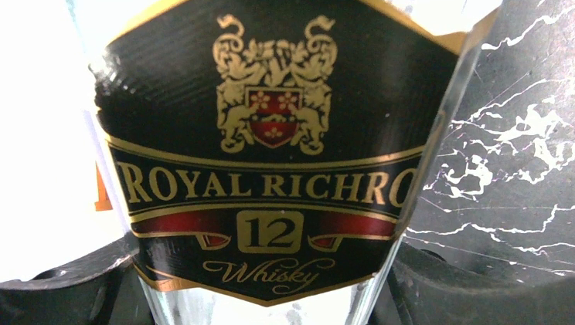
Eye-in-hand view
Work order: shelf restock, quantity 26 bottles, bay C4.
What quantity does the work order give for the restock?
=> The work order gives a quantity of 26 bottles.
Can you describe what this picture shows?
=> A close-up of a clear container with a black and gold whisky label is seen between two dark gripper fingers, with a black, white-veined marble-look surface to the right.
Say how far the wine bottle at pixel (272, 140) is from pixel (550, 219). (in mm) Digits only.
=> 243
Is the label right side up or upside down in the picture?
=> The label is right side up.
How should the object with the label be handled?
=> Gently, with a steady grip.
